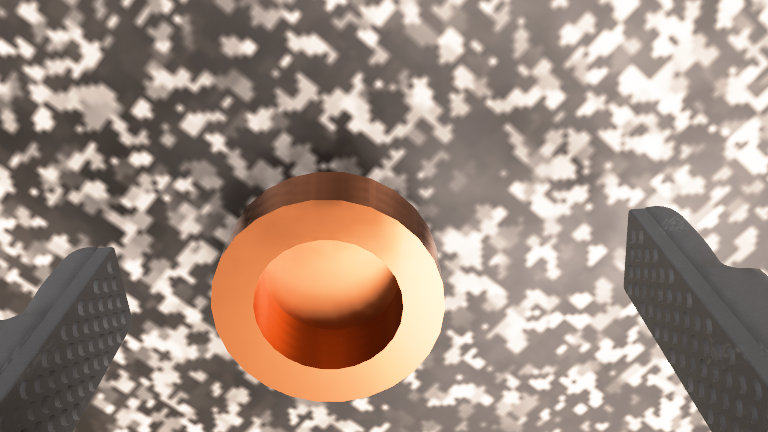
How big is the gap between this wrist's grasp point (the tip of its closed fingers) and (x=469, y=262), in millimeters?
38

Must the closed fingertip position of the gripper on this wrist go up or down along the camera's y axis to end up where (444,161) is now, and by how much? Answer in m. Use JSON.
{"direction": "up", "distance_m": 0.025}

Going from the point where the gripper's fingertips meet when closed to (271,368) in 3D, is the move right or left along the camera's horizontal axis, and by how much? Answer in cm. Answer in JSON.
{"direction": "left", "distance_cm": 2.6}

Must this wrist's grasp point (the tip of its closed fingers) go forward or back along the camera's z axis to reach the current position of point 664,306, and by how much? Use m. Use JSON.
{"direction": "back", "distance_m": 0.023}

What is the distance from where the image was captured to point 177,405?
0.689 feet

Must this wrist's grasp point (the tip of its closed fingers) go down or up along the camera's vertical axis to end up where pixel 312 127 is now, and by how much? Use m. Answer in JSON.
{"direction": "up", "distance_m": 0.033}

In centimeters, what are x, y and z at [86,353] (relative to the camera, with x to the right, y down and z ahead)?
(-5.8, 2.7, 14.3)

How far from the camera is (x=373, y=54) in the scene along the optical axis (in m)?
0.170

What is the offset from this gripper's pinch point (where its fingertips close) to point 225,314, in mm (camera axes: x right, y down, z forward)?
(-36, 12, 14)

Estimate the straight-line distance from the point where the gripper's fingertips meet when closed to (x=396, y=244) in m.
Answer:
0.010

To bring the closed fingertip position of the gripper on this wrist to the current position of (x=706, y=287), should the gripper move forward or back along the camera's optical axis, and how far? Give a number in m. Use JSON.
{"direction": "back", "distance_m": 0.037}

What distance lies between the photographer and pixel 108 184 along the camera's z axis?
18.2 centimetres

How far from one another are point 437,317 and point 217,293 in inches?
2.08

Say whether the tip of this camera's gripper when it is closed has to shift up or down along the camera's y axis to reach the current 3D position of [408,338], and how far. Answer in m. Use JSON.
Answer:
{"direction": "down", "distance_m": 0.019}

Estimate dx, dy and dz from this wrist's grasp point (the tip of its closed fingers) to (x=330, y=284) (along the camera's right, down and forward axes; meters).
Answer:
(-0.012, 0.007, 0.031)

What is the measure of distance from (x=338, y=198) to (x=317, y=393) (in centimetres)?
5.3

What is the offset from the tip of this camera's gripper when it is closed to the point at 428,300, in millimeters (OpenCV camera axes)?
(13, 9, 13)

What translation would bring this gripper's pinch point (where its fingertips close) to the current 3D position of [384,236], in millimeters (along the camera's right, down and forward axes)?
(3, -7, 6)

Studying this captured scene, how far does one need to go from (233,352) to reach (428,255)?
0.178 feet

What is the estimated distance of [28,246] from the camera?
0.189 m
